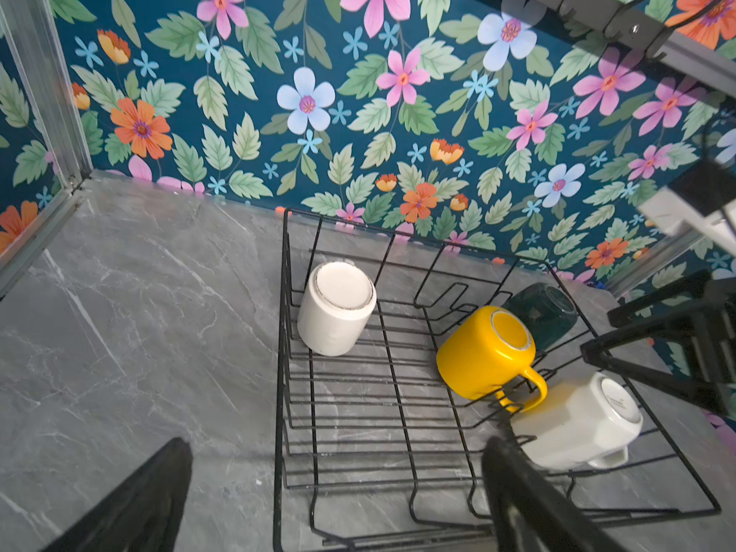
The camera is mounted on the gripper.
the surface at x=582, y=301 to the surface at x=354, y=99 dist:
659 millimetres
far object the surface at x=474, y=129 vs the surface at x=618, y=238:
The surface at x=618, y=238
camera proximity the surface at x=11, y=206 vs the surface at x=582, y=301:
The surface at x=11, y=206
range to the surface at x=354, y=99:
481 millimetres
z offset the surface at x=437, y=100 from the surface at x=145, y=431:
220 millimetres
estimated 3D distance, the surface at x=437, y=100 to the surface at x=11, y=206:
627 millimetres
